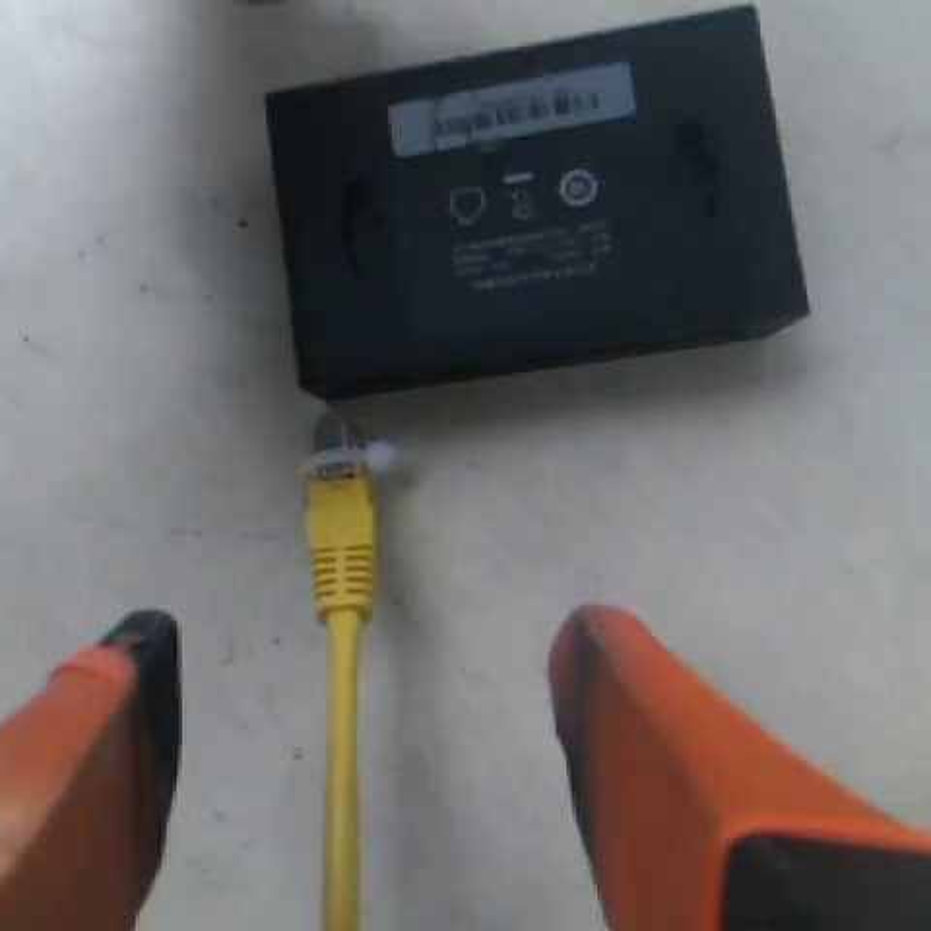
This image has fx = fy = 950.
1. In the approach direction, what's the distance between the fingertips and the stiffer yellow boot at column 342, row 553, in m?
0.040 meters more.
